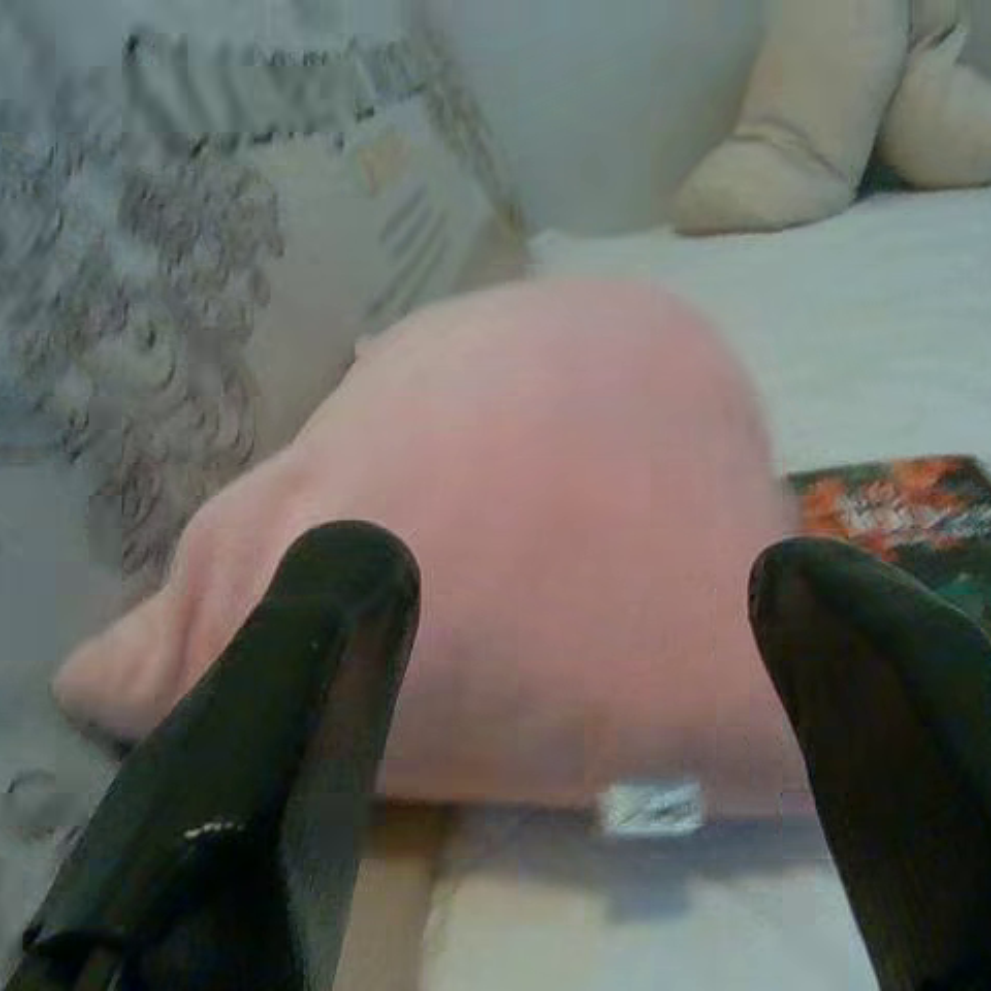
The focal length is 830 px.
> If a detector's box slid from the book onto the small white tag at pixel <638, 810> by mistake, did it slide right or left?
left
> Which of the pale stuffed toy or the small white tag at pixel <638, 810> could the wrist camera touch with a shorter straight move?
the small white tag
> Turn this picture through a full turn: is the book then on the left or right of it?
right
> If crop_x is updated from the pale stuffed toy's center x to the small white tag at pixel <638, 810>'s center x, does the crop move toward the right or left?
left
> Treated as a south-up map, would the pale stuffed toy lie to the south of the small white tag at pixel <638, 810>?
yes
